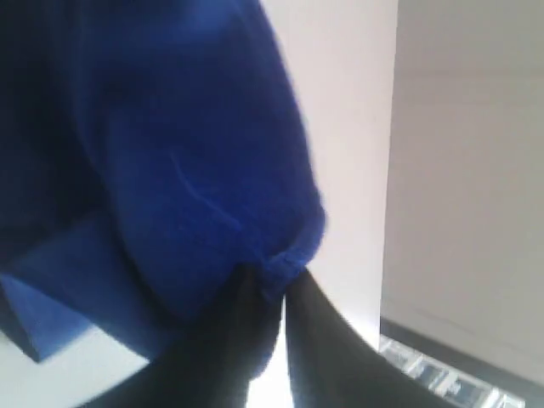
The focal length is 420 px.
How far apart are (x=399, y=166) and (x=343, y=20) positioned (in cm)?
60.5

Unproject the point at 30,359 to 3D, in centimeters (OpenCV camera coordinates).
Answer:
(-15.2, 10.9, 26.8)

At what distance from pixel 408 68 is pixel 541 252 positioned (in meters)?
0.464

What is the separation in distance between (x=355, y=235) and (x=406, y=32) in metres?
0.584

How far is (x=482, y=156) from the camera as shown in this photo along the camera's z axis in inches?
34.13

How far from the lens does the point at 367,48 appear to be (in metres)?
0.491

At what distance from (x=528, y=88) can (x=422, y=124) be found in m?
0.211

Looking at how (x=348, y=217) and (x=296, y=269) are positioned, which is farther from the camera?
(x=348, y=217)

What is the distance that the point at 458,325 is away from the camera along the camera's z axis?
39.57 inches

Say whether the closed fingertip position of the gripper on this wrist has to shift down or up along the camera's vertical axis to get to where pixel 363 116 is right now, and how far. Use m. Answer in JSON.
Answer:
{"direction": "up", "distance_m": 0.118}

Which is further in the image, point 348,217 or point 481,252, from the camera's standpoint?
point 481,252

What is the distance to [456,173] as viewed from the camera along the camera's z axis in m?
0.911

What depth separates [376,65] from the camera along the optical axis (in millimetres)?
509

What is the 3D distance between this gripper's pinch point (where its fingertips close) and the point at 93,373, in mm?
242

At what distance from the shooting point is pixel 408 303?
1091 millimetres

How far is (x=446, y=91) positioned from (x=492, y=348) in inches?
23.12

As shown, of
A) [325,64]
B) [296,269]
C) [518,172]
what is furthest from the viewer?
[518,172]

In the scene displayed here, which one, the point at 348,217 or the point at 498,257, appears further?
the point at 498,257

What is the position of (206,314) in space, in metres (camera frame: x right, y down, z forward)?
(-0.014, 0.027, 0.088)

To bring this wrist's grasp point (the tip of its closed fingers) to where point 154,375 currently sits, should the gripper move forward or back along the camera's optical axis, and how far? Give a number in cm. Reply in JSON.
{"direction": "back", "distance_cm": 5.4}

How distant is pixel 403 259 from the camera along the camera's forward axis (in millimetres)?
1061

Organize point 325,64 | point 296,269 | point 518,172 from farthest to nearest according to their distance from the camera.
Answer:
point 518,172 > point 325,64 > point 296,269

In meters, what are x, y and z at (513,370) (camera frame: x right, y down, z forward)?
(0.535, 0.402, 0.930)

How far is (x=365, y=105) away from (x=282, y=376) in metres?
0.324

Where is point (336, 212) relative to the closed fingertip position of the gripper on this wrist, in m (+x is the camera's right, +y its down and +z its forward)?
(0.077, -0.002, 0.371)

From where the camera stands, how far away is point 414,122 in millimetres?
949

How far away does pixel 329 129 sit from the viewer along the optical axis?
460 mm
